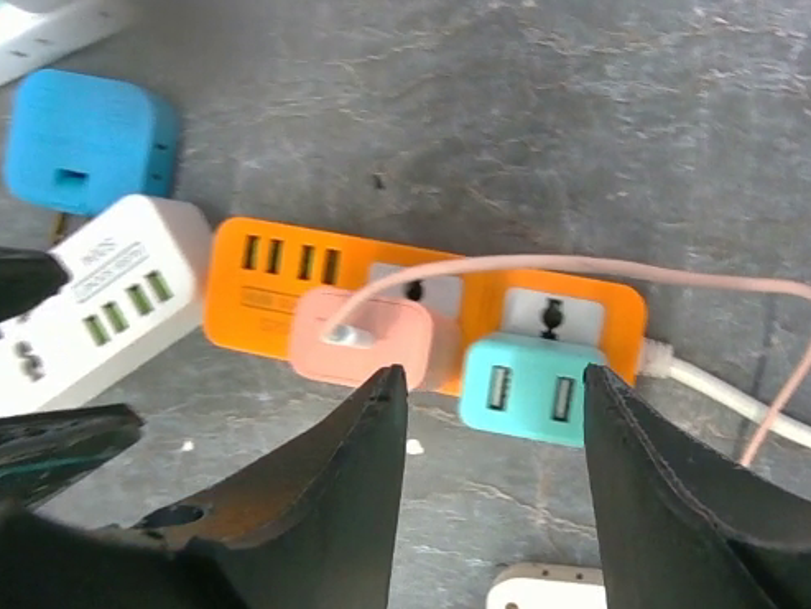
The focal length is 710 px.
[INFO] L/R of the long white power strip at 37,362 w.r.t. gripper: left
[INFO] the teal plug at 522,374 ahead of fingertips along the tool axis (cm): 3
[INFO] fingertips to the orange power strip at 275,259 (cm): 14
